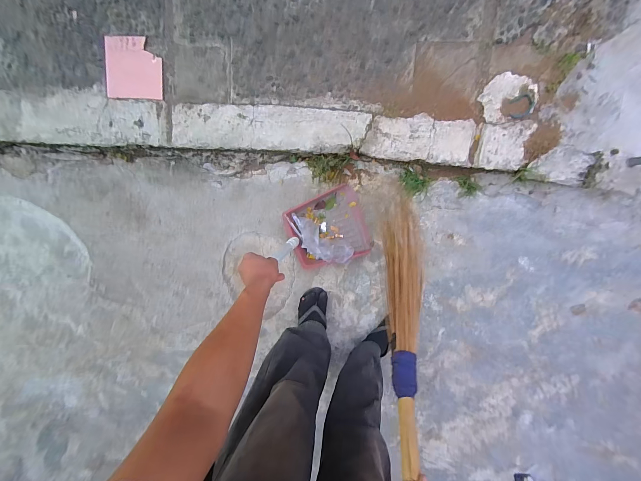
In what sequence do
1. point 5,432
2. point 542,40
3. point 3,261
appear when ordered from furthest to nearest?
point 5,432
point 3,261
point 542,40

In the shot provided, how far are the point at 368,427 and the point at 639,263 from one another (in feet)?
3.797

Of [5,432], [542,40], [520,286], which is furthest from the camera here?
[5,432]

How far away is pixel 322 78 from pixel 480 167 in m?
0.603

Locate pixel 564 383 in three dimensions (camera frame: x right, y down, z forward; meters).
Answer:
(0.969, 0.567, 1.125)

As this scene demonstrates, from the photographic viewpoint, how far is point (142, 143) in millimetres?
1013

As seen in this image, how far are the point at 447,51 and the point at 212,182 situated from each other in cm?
92.9

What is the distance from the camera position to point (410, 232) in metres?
0.693

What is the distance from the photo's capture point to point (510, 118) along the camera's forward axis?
911mm

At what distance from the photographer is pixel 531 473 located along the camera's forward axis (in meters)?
1.200

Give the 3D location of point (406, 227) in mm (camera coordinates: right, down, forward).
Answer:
(210, -32, 696)

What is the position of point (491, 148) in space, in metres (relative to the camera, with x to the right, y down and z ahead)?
(0.560, -0.300, 0.927)

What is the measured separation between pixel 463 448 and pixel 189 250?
4.626 feet

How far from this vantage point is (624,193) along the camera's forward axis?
0.965m

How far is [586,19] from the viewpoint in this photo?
34.16 inches

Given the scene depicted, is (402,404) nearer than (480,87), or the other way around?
(402,404)

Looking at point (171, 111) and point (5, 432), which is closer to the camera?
point (171, 111)

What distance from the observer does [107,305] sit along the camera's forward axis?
47.48 inches

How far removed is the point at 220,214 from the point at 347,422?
83.4 cm

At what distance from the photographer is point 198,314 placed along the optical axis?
1.169m

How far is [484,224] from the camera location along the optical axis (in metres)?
1.038

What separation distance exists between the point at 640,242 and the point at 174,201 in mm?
1749

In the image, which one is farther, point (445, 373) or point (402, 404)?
point (445, 373)
